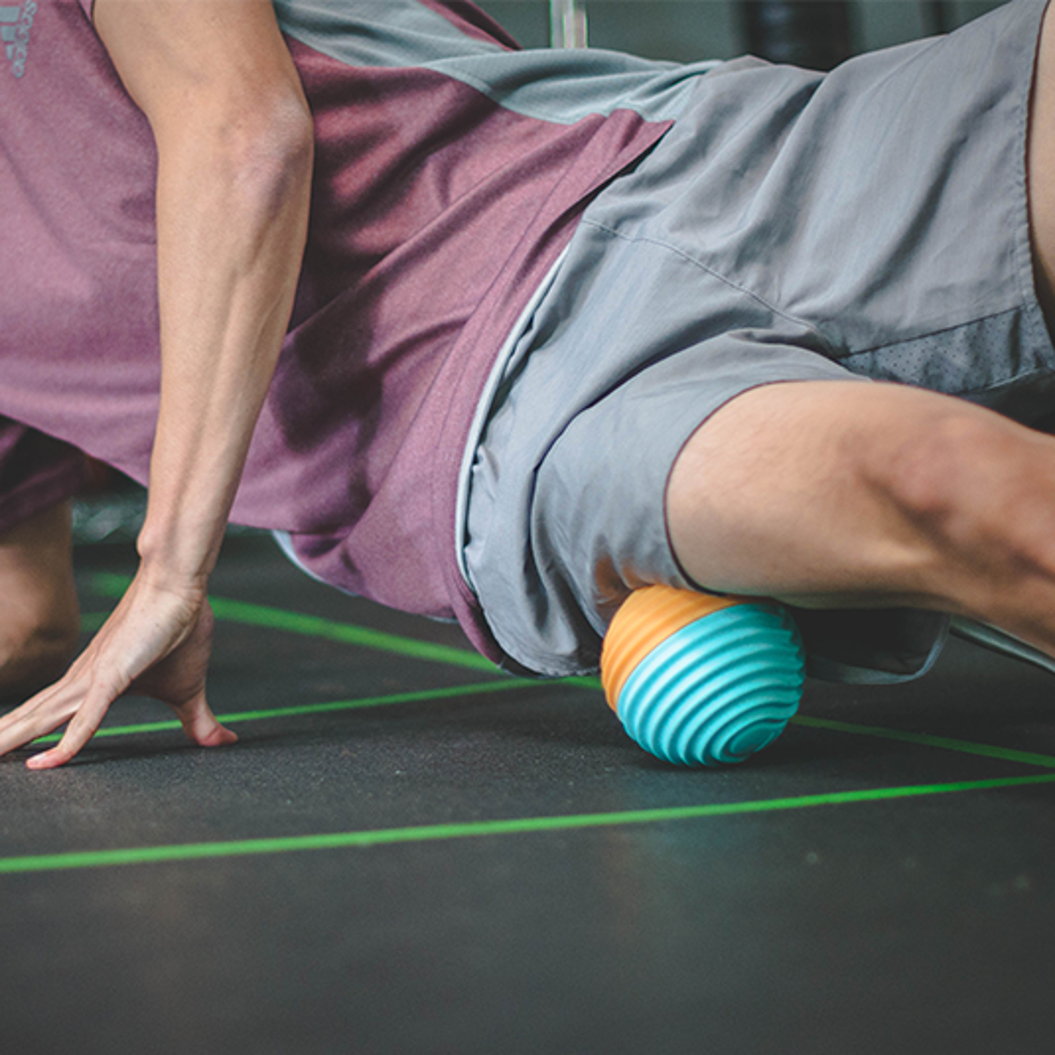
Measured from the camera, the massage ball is 43.7 inches away.
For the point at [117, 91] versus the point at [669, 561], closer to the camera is the point at [669, 561].
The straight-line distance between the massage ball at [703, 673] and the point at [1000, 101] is 15.5 inches.
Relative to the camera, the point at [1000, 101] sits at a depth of 45.9 inches.
